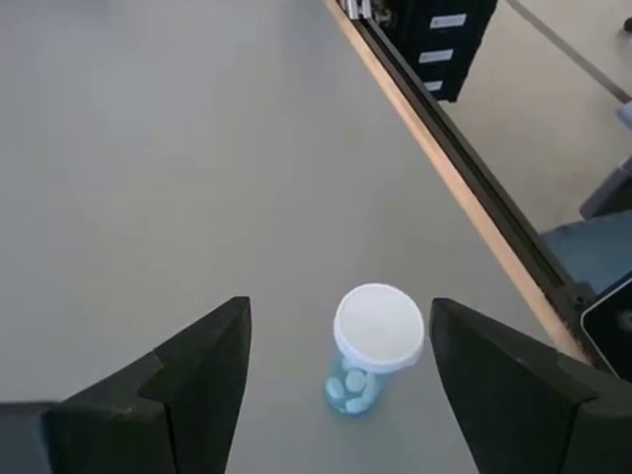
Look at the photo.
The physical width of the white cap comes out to 2.6 cm.
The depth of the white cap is 12.3 cm.
